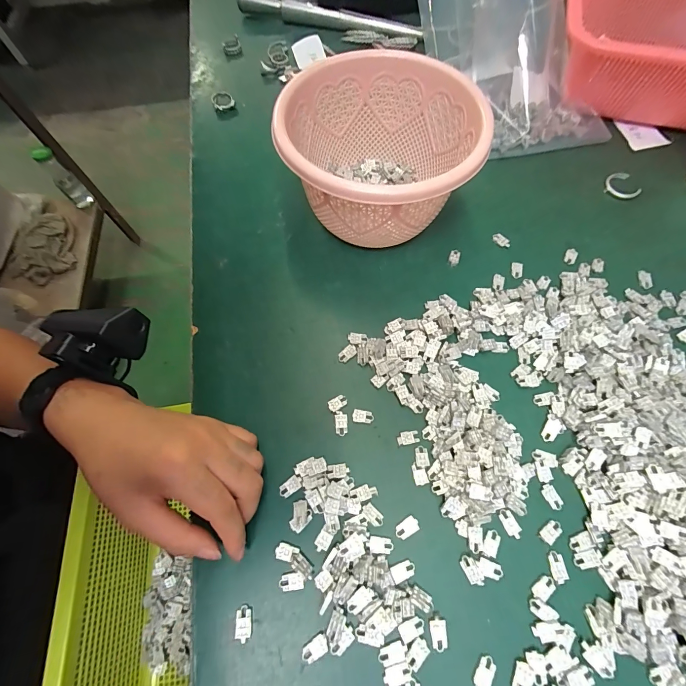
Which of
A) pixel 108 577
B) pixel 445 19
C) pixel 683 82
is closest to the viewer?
pixel 108 577

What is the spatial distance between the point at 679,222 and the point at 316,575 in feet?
1.367

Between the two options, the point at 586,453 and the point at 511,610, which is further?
the point at 586,453

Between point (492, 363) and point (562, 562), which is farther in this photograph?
point (492, 363)

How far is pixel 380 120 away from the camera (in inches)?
11.95

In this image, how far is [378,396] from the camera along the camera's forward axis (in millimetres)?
244

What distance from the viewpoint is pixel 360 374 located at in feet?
0.823

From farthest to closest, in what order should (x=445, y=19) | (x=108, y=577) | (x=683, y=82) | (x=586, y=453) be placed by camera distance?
1. (x=445, y=19)
2. (x=683, y=82)
3. (x=108, y=577)
4. (x=586, y=453)

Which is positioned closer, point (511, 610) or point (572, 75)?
point (511, 610)

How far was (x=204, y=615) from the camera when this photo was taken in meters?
0.193

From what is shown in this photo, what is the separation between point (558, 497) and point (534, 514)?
0.78 inches

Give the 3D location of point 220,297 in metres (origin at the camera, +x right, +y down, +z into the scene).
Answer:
(-0.099, -0.037, 0.278)

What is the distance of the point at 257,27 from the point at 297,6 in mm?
62

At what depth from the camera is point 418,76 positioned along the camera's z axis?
0.267 meters

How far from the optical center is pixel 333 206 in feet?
0.788

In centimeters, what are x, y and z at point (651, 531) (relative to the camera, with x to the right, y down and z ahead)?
(18.3, 11.2, 20.3)

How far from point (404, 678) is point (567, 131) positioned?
1.553 ft

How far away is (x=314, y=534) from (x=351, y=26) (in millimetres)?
564

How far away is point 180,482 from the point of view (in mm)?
172

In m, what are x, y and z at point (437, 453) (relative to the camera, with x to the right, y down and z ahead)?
(0.061, 0.072, 0.223)

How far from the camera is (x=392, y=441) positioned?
23.1 cm

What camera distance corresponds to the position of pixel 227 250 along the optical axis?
0.290 metres

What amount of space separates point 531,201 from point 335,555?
0.338 m
